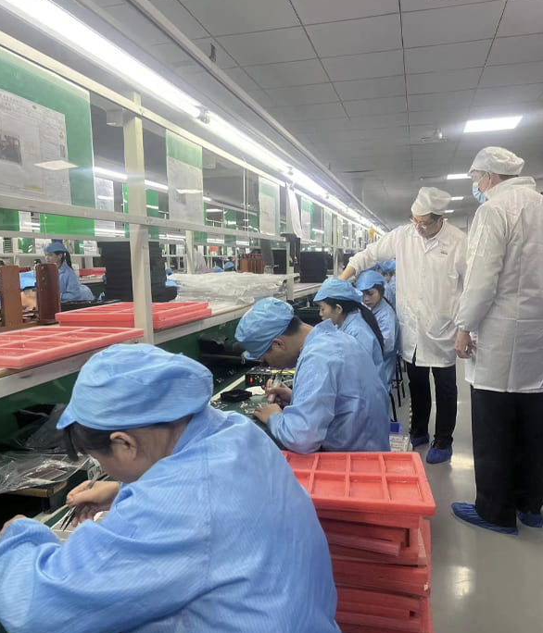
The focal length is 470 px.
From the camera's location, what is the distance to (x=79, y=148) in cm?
135

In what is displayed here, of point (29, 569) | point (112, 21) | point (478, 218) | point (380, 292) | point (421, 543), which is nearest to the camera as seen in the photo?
point (29, 569)

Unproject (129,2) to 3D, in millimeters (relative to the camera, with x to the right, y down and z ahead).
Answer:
(-364, -804, 1197)

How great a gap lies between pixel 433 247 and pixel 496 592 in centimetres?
220

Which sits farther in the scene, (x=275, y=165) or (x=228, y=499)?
(x=275, y=165)

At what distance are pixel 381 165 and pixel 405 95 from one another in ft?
11.9

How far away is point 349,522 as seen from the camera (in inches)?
56.3

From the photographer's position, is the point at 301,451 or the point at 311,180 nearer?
the point at 301,451

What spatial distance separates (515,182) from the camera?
2.42 meters

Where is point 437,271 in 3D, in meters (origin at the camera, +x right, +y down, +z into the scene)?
(1.21, -0.33, 3.38)

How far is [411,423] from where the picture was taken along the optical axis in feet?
12.4

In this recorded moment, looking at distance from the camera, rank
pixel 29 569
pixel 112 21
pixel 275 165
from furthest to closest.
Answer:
pixel 275 165, pixel 112 21, pixel 29 569

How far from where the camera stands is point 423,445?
12.3ft

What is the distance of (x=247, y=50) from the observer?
3.82 m

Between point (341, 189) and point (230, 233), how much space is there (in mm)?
3069

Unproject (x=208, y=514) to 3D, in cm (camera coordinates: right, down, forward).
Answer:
(-10, 33, 77)

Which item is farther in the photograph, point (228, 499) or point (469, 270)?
point (469, 270)

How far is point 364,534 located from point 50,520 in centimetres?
90

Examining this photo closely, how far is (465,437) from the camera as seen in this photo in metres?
3.89

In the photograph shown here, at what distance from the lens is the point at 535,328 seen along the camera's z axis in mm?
2344

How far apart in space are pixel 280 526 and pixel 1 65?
118cm

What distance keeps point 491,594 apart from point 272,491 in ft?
5.89

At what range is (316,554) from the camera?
963 millimetres
